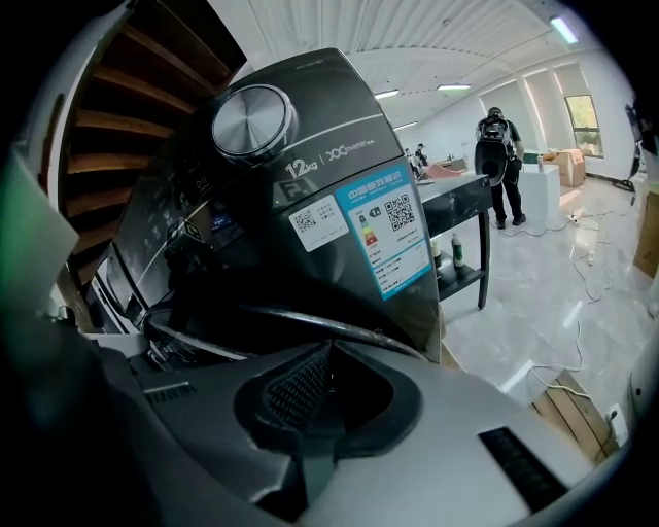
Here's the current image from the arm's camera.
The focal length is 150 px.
**Question:** Estimate how far from the lens the spot at (258, 147) is. Round it.
**Answer:** 8 cm

**Question:** Depth to the spot at (291, 136), please. Round it.
**Answer:** 9 cm

**Question:** Calculate the distance from the spot at (258, 147) to the spot at (356, 223). Round it.
**Answer:** 9 cm

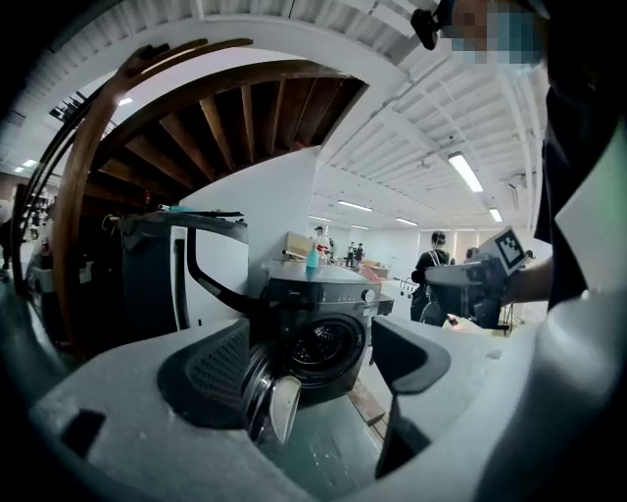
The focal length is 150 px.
**Question:** Estimate how far from the lens the spot at (363, 128) is. Round it.
**Answer:** 138 cm

**Question:** Depth to the spot at (368, 159), please. Round it.
**Answer:** 236 cm

**Question:** Calculate the distance from the spot at (380, 167) to the spot at (265, 142). Round it.
**Answer:** 216 cm

